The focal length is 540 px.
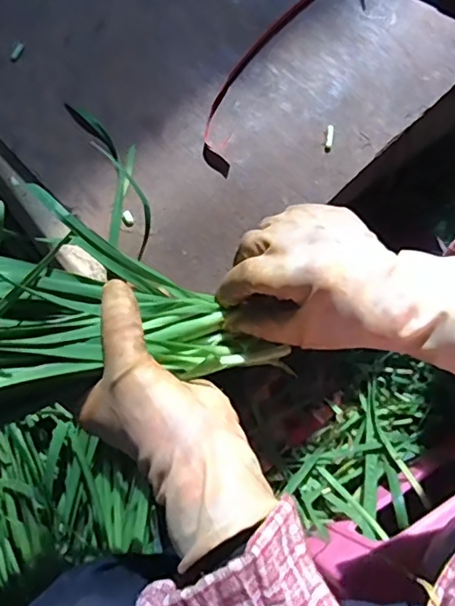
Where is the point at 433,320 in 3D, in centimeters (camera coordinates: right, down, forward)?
(12.5, 0.9, 33.8)

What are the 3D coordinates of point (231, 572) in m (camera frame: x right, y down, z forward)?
(0.002, 0.125, 0.275)

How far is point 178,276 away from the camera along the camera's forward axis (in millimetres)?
461

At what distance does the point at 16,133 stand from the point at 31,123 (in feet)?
0.05

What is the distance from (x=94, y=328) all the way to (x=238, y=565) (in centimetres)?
15.2

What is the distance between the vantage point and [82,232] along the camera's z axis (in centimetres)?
33.4

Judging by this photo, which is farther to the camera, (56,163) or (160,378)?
(56,163)

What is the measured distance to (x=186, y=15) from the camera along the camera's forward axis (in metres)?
0.52

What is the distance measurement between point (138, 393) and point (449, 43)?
464 mm

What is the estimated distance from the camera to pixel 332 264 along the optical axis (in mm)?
325

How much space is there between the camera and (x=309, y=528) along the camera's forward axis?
27.25 inches

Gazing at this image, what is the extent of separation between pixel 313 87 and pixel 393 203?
13.18 inches

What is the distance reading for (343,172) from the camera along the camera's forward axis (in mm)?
484

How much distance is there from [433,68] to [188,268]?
31.3 centimetres

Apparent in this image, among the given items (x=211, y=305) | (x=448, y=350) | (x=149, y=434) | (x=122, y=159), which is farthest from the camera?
(x=122, y=159)

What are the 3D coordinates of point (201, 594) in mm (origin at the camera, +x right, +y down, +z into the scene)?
(-13, 134, 274)

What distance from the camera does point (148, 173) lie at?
0.48 metres

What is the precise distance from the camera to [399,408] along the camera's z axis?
0.73 metres

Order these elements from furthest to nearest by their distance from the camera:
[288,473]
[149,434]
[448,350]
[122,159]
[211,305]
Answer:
[288,473] → [122,159] → [211,305] → [448,350] → [149,434]

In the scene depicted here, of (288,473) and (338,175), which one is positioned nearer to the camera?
(338,175)

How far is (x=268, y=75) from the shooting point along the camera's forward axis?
0.51 m

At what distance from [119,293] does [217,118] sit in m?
0.24

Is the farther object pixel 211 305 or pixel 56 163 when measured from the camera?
pixel 56 163
